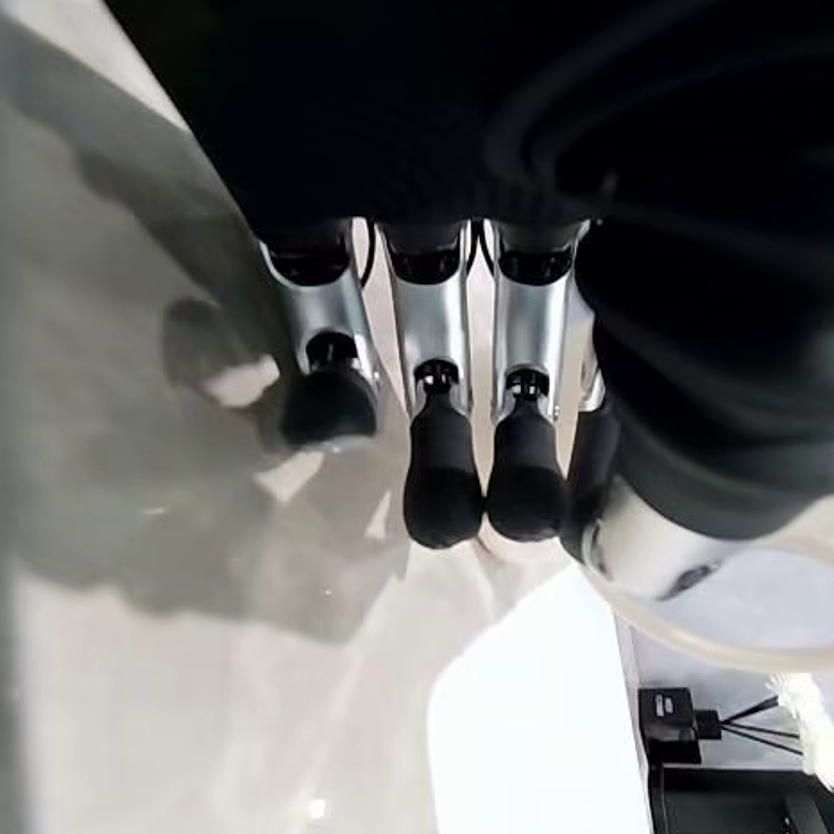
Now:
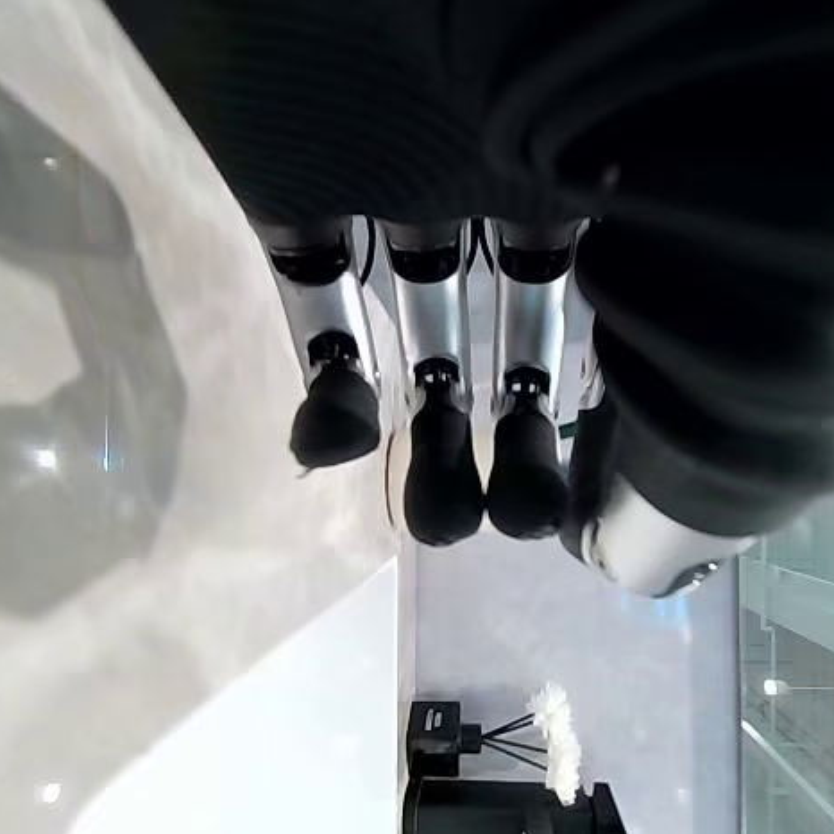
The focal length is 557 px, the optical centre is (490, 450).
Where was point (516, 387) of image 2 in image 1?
on the gripper
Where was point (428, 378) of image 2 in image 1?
on the gripper
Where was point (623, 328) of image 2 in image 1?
on the gripper
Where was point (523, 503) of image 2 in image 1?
on the gripper
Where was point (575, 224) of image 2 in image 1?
on the gripper
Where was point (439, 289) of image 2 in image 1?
on the gripper
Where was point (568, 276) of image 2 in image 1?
on the gripper
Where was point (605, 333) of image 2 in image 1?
on the gripper
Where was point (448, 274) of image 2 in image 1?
on the gripper
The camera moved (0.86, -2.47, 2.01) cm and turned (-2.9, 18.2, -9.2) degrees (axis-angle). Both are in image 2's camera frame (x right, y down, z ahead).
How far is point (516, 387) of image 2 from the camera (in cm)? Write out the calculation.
Match in image 1: it moves with the camera, so can't triangulate
Depth: about 15.4 cm
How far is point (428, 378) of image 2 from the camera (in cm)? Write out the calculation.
Match in image 1: it moves with the camera, so can't triangulate
Depth: about 15.5 cm
